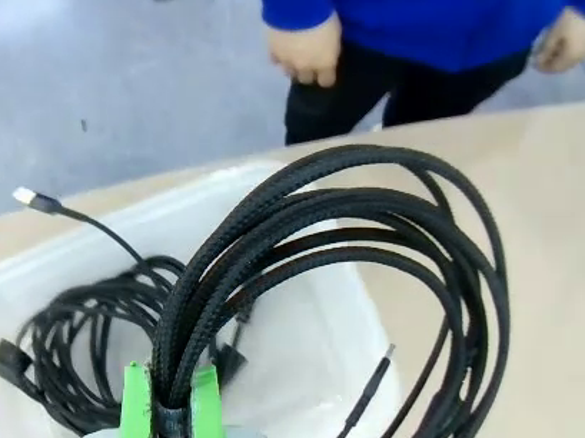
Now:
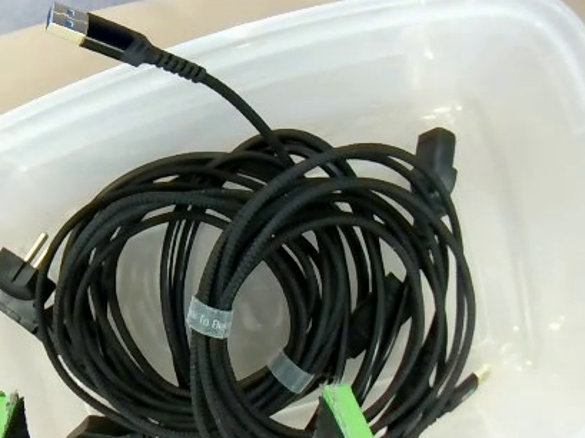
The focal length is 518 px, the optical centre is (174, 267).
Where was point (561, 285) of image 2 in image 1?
[346, 338]
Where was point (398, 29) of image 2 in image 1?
[199, 201]
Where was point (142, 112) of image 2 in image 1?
[71, 259]
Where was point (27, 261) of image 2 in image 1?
[16, 345]
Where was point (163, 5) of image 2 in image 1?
[98, 193]
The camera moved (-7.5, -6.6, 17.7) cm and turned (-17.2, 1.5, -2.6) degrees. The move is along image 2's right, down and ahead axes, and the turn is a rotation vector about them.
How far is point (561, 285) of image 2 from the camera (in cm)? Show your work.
In image 1: (346, 338)
Lens distortion: too large to triangulate
Estimated depth ~ 21.5 cm
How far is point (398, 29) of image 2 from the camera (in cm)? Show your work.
In image 1: (199, 201)
Lens distortion: too large to triangulate
Estimated depth ~ 17.8 cm
